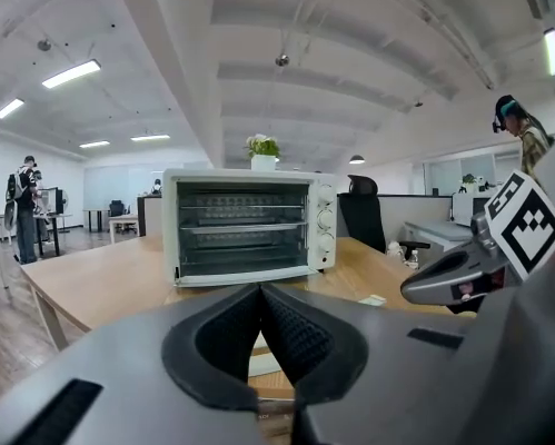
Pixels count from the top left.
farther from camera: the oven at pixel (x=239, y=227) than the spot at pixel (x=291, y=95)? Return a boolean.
False
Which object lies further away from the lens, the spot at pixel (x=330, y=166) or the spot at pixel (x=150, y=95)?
The spot at pixel (x=330, y=166)
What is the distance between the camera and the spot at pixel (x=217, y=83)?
2.71 metres
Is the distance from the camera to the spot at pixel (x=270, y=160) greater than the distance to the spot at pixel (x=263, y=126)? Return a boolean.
False
